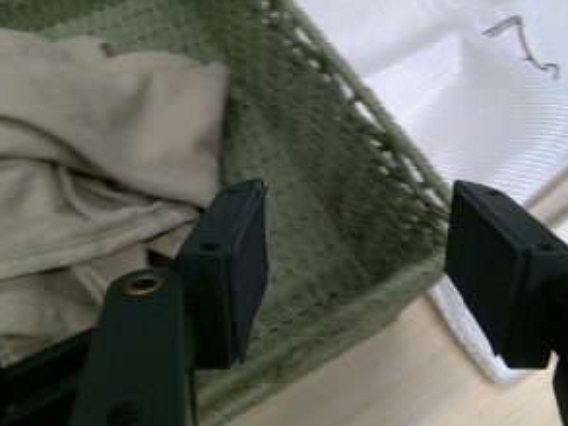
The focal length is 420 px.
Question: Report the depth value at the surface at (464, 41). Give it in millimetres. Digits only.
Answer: 325

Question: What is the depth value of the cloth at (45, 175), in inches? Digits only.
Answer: 7.3

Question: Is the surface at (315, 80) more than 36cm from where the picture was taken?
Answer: No.

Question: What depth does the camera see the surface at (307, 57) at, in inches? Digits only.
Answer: 8.4

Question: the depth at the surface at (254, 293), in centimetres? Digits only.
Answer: 9.5

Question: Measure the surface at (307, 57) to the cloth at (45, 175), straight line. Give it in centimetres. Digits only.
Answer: 13.0

